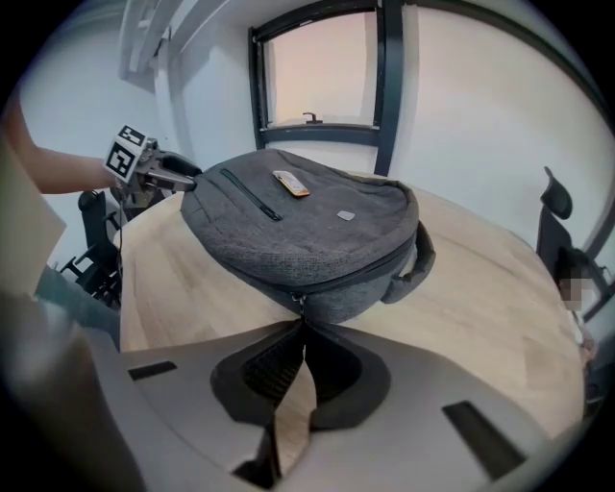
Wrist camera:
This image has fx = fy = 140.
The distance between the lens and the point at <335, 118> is 66 centimetres.
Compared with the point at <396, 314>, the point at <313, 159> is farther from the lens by 74 centimetres.
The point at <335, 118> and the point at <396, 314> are 98 centimetres apart.
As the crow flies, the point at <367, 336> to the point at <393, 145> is 81 centimetres.
